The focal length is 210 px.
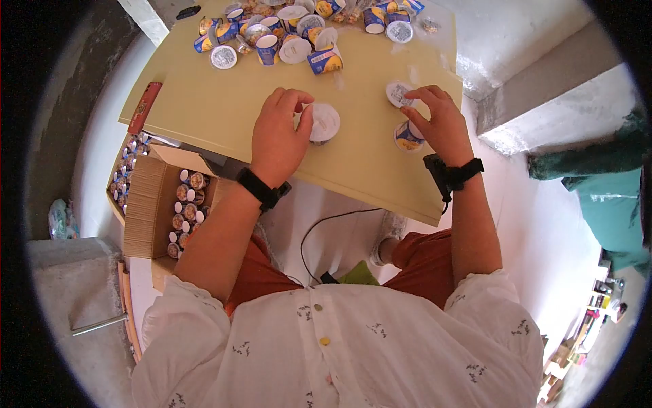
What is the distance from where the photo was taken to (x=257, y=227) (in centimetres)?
76.9

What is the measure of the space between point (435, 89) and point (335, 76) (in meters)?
0.216

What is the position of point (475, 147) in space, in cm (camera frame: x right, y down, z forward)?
(74.0, -30.3, 94.2)

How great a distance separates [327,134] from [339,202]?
498 millimetres

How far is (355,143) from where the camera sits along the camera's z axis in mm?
397

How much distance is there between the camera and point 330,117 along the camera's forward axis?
33.3 cm

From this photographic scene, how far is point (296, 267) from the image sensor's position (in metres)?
0.773

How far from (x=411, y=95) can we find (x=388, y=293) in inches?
12.59

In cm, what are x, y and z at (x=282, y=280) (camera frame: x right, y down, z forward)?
(-12.2, 16.5, 41.4)

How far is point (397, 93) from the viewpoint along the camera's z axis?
1.257 feet

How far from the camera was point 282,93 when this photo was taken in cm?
25.3

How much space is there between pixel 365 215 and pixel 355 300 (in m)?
0.579

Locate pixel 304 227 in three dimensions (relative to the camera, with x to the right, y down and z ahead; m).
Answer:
(-0.139, 0.094, 0.799)

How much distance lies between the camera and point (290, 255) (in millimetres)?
782

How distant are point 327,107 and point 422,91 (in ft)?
0.545

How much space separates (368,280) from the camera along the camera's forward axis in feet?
1.684

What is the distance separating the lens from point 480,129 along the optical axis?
89.8 centimetres
